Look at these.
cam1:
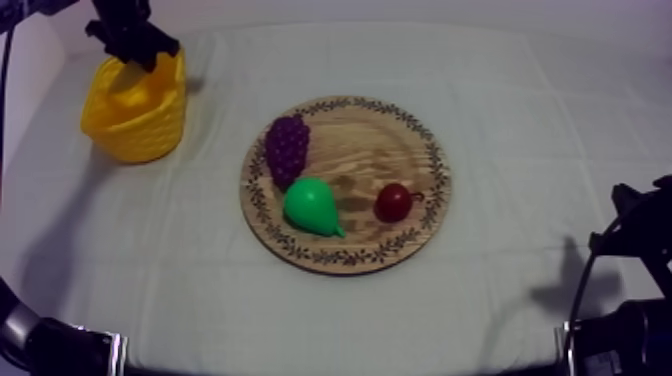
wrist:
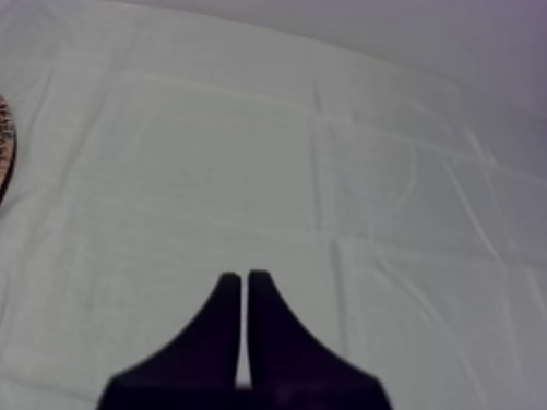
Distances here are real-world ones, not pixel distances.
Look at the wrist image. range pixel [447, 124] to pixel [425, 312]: 315 mm.
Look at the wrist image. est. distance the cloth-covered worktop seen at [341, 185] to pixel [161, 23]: 347 mm.
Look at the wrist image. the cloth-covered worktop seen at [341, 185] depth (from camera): 405 mm.
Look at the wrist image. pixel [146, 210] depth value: 329 mm.
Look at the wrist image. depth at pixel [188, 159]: 380 mm.
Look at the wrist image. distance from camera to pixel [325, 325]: 298 mm.
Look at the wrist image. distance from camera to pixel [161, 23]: 537 mm.
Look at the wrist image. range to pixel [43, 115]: 374 mm.
